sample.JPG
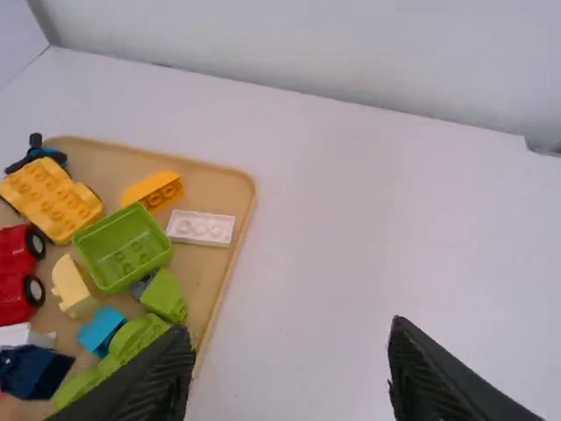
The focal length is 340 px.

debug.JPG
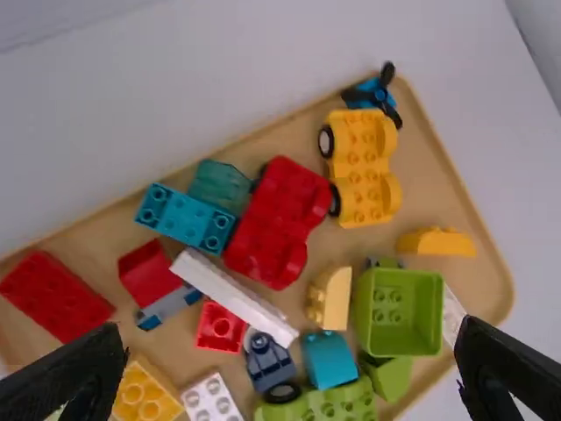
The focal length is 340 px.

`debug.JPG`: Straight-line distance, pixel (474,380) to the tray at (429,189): 0.271m.
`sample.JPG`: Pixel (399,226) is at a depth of 0.368m.
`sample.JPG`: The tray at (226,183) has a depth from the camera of 0.385m.
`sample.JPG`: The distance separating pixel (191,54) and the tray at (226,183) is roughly 0.256m.
